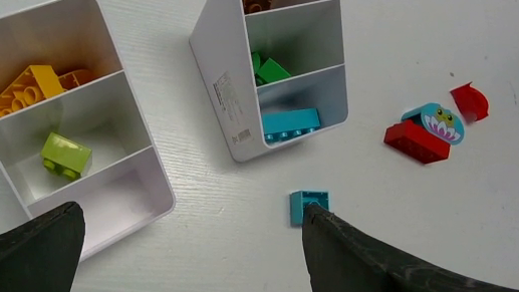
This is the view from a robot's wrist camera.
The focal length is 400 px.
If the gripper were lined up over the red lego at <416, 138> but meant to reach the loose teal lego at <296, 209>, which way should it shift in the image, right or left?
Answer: Left
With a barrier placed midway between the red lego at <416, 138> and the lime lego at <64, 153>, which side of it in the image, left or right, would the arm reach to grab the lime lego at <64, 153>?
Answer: Left
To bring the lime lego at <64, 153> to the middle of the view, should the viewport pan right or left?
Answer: Left
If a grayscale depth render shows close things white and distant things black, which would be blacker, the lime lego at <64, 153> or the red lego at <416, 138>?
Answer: The red lego
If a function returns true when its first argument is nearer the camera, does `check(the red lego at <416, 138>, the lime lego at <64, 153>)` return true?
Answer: No
